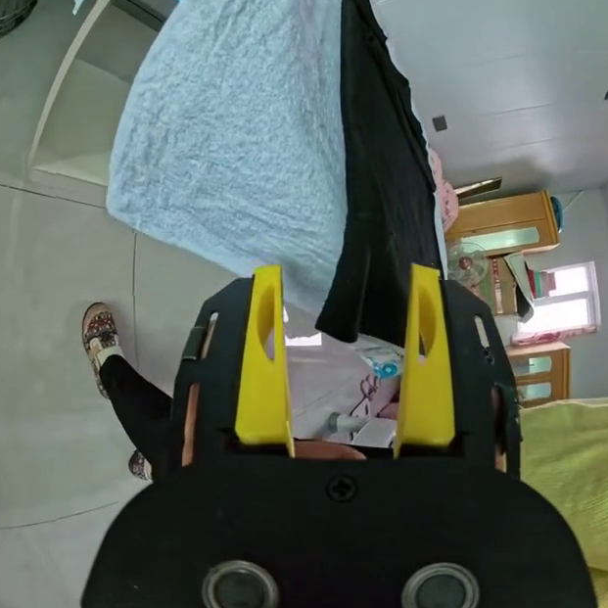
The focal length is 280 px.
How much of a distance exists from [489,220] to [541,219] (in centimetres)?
69.4

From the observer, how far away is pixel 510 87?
1104 millimetres

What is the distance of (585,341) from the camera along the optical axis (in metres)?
2.56

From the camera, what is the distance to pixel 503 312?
2772mm

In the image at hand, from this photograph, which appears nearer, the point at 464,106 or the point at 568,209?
the point at 464,106

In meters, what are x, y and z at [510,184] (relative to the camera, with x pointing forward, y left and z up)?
(2.569, -2.527, 1.430)

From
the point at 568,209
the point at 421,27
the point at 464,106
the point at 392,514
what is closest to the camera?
the point at 392,514

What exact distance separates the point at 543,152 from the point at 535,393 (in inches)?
115.89

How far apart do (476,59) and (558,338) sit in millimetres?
3684

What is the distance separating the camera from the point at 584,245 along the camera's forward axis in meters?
2.53

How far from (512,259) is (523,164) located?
1.15 meters

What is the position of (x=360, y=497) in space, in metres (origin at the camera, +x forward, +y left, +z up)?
(0.048, -0.010, -0.039)

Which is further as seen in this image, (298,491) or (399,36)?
(399,36)

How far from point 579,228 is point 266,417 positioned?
4.70 m

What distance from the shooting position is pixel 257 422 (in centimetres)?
6.9

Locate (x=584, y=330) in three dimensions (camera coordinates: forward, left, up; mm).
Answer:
(2592, -3866, -516)

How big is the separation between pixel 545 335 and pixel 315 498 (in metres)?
4.41

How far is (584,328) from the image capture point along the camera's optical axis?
102.85 inches

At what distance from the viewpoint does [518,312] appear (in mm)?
2685

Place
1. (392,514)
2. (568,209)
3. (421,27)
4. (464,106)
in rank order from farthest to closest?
(568,209) → (464,106) → (421,27) → (392,514)

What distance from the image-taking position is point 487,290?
280.3 cm

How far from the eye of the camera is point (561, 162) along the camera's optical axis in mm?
1835

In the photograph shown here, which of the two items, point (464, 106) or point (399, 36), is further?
point (464, 106)
